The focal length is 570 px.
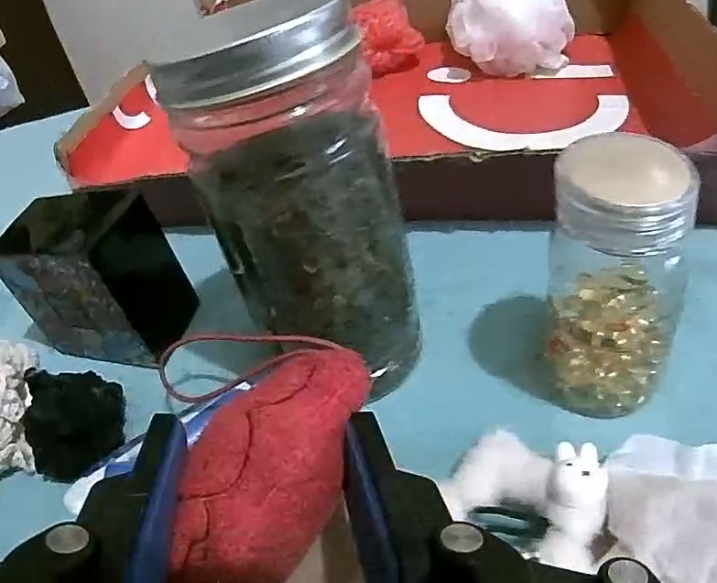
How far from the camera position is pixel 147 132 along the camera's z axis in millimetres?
354

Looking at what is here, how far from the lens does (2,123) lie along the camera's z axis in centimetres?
126.7

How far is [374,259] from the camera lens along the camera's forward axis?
0.536ft

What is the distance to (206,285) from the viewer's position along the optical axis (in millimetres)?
261

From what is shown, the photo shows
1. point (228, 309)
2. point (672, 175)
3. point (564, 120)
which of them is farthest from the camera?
point (564, 120)

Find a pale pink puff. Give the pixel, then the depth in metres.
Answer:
(510, 18), 0.332 metres

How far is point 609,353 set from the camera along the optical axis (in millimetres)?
154

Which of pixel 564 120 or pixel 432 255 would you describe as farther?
pixel 564 120

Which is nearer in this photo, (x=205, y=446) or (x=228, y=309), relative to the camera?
(x=205, y=446)

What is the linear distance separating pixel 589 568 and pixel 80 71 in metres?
1.884

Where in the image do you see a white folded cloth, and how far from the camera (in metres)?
(675, 509), 0.125 metres

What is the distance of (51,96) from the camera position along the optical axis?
146.1 cm

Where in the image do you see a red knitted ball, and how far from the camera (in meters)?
(386,32), 0.374 meters

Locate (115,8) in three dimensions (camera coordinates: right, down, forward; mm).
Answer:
(-669, -824, 1377)

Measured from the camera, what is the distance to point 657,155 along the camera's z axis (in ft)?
0.444

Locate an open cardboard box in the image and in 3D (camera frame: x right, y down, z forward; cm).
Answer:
(684,23), at (18.3, -14.0, 24.4)

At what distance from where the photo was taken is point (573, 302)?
152 millimetres

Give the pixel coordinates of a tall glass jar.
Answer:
(309, 215)

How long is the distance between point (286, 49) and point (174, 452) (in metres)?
0.088

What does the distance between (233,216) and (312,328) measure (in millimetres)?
43

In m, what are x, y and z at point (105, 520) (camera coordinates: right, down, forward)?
(-0.037, 0.035, 0.075)

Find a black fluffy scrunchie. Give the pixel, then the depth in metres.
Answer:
(72, 422), 0.177 metres

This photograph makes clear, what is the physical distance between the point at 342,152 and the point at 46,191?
0.360m
